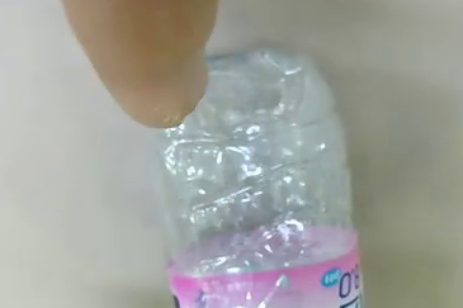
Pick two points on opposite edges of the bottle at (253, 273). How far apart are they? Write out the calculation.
Real size ≈ 5.1 cm
Opposite edges: (170, 281), (359, 263)
Apparent size = √((359 - 170)² + (281 - 263)²) = 190 px
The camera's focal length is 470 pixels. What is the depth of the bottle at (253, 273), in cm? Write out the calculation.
Distance = focal length · real size / apparent size = 470 · 5.1 / 190 = 12.6 cm
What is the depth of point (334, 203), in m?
0.118
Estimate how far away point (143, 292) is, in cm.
17.0
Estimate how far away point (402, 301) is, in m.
0.171
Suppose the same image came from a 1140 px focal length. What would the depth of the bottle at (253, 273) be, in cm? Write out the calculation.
Distance = focal length · real size / apparent size = 1140 · 5.1 / 190 = 30.6 cm
